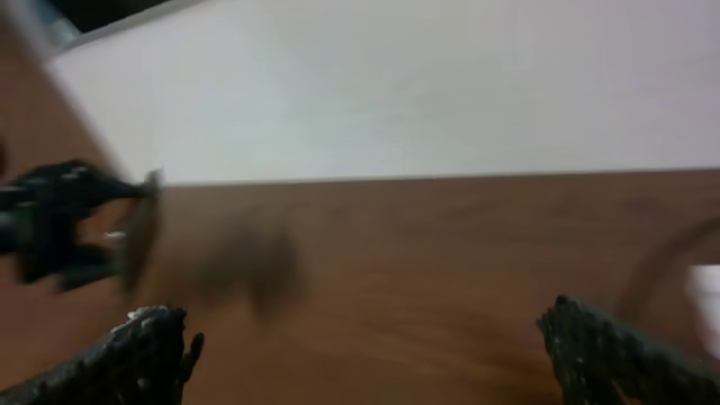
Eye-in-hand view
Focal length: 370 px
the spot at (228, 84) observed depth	670 mm
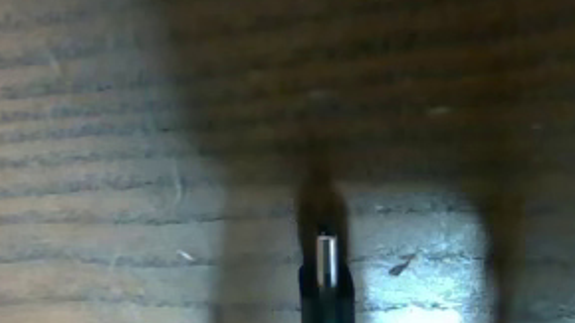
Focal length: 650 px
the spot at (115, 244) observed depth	87 mm
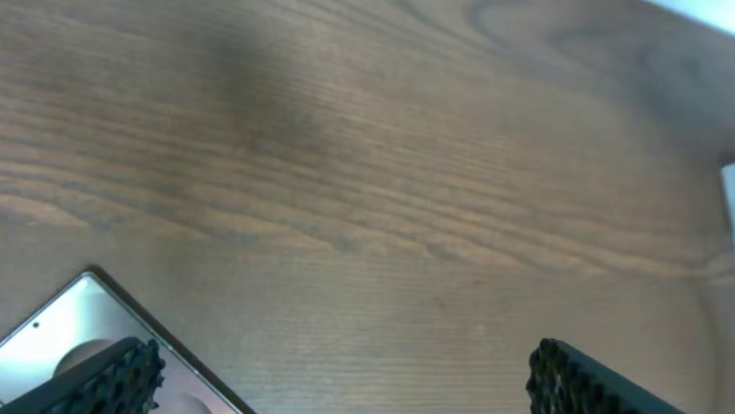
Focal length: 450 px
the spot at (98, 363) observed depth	77 mm
